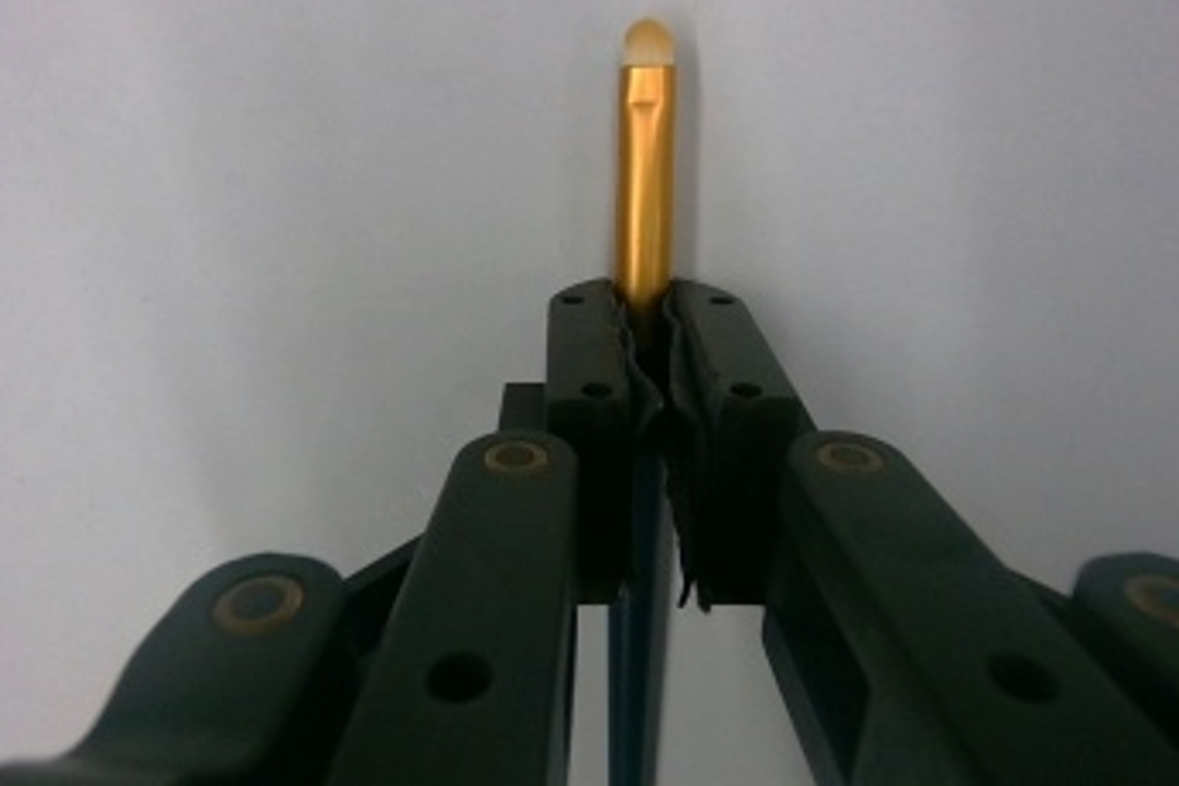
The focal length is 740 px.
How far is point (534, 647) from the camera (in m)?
0.054
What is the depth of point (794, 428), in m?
0.079
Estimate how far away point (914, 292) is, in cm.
10.1
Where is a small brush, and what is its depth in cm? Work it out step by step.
Pixel: (647, 155)
Opposite edges: (642, 316), (649, 22)
Size in pixels = sqrt((649 - 642)^2 + (316 - 22)^2) = 294 px
True size ≈ 3.8 cm
Depth = focal length * true size / size in pixels = 740 * 3.8 / 294 = 9.6 cm
